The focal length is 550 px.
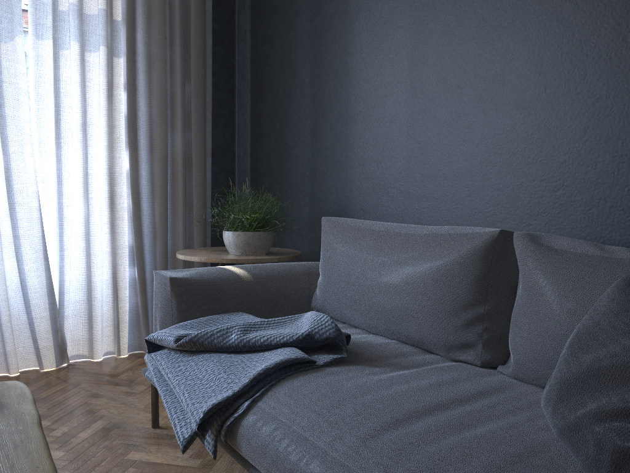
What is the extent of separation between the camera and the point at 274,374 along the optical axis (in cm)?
141

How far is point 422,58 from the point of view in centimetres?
209

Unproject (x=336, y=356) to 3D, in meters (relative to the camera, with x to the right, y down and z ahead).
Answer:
(0.06, 0.30, 1.49)

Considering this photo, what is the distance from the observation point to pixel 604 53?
1.52 m

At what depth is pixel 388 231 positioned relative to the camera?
1.85 meters

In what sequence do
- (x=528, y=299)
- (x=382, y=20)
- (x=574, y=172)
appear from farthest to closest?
(x=382, y=20) → (x=574, y=172) → (x=528, y=299)

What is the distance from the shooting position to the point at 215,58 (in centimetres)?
334

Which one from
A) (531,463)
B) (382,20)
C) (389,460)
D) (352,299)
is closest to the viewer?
(531,463)

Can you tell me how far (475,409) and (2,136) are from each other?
95.3 inches

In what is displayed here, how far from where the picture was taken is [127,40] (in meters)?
2.84

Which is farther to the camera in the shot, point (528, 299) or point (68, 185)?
point (68, 185)

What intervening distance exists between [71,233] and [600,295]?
245cm

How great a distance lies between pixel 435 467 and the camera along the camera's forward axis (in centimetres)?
96

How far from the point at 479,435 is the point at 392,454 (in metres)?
0.18

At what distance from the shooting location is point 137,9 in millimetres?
2864

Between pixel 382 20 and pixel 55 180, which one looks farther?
pixel 55 180

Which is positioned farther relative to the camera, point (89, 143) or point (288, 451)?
point (89, 143)

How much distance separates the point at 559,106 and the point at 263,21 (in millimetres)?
2004

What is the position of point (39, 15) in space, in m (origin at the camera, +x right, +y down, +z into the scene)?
(-1.33, -1.11, 2.64)

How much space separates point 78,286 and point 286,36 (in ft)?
5.63

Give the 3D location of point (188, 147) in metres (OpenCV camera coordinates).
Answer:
(-0.72, -0.56, 3.12)

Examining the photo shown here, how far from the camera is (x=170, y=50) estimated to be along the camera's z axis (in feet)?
9.85

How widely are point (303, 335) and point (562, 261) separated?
2.27 feet
